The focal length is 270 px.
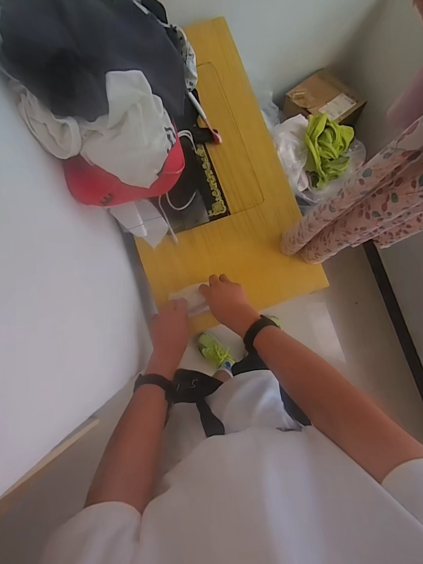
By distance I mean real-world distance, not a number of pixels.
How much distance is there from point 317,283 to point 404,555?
1.816 ft

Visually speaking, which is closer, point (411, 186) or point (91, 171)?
point (411, 186)

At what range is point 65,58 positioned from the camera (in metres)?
0.334

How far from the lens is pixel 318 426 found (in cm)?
33.4

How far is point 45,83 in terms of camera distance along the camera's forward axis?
0.346m

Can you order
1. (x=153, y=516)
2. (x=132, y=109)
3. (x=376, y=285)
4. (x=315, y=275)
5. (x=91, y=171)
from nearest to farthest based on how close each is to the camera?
(x=153, y=516) < (x=132, y=109) < (x=91, y=171) < (x=315, y=275) < (x=376, y=285)

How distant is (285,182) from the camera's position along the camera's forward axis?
27.73 inches

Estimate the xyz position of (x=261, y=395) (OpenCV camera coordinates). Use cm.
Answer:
(8.8, 19.8, 47.0)

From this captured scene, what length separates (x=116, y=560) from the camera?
0.227 m

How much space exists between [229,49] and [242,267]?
59.6 cm

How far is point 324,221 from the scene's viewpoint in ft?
1.428

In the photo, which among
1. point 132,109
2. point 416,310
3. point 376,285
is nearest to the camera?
point 132,109

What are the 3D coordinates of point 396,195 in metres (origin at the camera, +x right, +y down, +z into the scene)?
(0.235, -0.109, 0.342)

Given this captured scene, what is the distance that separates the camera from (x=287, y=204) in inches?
27.34

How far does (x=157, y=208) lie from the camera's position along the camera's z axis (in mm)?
646

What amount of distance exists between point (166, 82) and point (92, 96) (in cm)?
14.2

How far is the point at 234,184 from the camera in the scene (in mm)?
709

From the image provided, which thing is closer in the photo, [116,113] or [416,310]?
[116,113]

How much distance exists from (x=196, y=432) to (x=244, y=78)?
2.839 ft

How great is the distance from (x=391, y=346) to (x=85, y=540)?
1.569 metres

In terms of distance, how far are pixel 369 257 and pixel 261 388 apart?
1206mm

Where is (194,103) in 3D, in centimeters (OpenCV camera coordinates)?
(-4.5, -46.0, 69.8)

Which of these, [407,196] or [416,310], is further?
[416,310]
